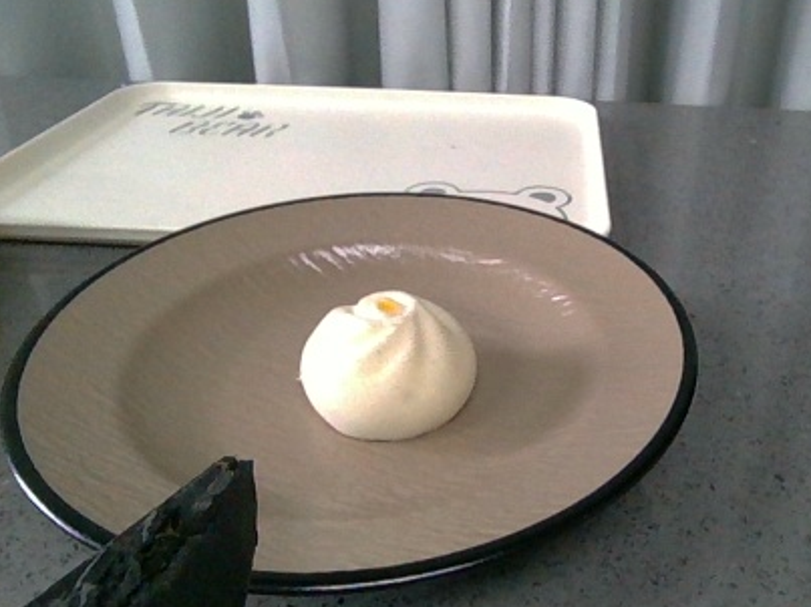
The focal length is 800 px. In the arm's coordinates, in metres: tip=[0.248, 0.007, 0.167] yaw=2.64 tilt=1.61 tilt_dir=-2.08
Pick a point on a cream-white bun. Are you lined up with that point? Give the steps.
Cream-white bun: pixel (387, 364)
Where the gripper would land if lowered vertically: below the image
Error right in the image ≈ -0.045 m
Error up in the image ≈ 0.137 m
Image right, in the arm's axes = (cos(yaw), sin(yaw)) = (cos(2.64), sin(2.64)) = (-0.877, 0.481)
Image up, in the arm's axes = (-sin(yaw), cos(yaw)) = (-0.481, -0.877)
Move = error right * image right + error up * image up = -0.045 * (-0.877, 0.481) + 0.137 * (-0.481, -0.877) = (-0.026, -0.142) m
New position = tip + move = (0.248, 0.007) + (-0.026, -0.142) = (0.222, -0.135) m
Distance to move = sqrt((-0.026)^2 + (-0.142)^2) = 0.144 m
Lined up (within 0.02 m)? 0.144 >= 0.02, so no
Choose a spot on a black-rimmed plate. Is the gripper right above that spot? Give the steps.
Black-rimmed plate: pixel (159, 356)
Where the gripper would land if lowered vertically: below the image
Error right in the image ≈ -0.133 m
Error up in the image ≈ 0.167 m
Image right, in the arm's axes = (cos(yaw), sin(yaw)) = (cos(2.64), sin(2.64)) = (-0.877, 0.481)
Image up, in the arm's axes = (-sin(yaw), cos(yaw)) = (-0.481, -0.877)
Move = error right * image right + error up * image up = -0.133 * (-0.877, 0.481) + 0.167 * (-0.481, -0.877) = (0.036, -0.210) m
New position = tip + move = (0.248, 0.007) + (0.036, -0.210) = (0.284, -0.203) m
Distance to move = sqrt(0.036^2 + (-0.210)^2) = 0.213 m
Lined up (within 0.02 m)? 0.213 >= 0.02, so no
